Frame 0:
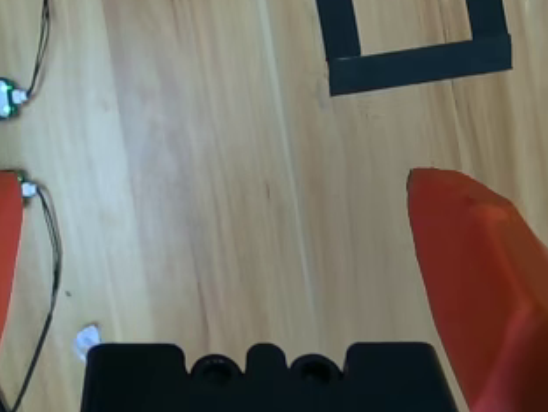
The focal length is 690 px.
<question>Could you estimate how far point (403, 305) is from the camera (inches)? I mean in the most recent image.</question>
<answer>Approximately 15.9 inches.</answer>
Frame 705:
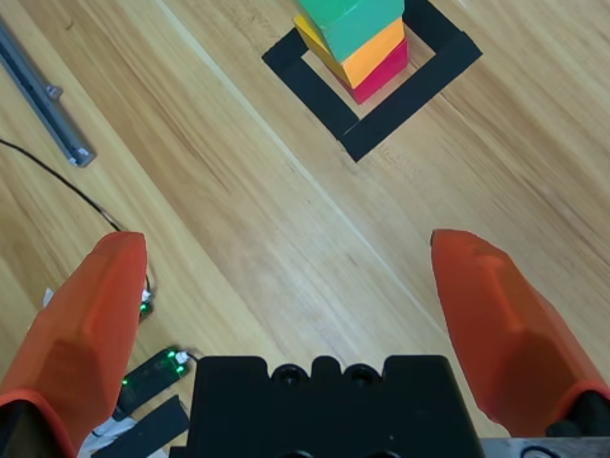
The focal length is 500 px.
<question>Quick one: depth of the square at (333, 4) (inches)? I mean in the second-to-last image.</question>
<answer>I'd estimate 15.2 inches.</answer>
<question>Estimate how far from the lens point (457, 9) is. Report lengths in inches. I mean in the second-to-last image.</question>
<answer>Point (457, 9) sits about 15.4 inches away.</answer>
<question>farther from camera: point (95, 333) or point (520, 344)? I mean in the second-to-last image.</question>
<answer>Point (95, 333) sits farther back.</answer>
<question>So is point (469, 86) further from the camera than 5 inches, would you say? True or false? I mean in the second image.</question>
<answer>true</answer>
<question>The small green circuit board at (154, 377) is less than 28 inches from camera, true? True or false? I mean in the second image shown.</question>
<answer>true</answer>
